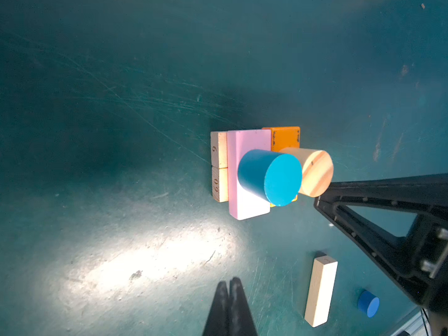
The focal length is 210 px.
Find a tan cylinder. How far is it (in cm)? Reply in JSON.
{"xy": [316, 160], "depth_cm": 13.9}
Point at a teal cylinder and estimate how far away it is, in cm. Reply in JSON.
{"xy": [270, 172], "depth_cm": 12.3}
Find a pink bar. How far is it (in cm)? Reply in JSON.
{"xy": [247, 206], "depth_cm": 15.5}
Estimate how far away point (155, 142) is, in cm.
14.6
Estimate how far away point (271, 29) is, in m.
0.174
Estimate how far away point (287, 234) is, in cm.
22.3
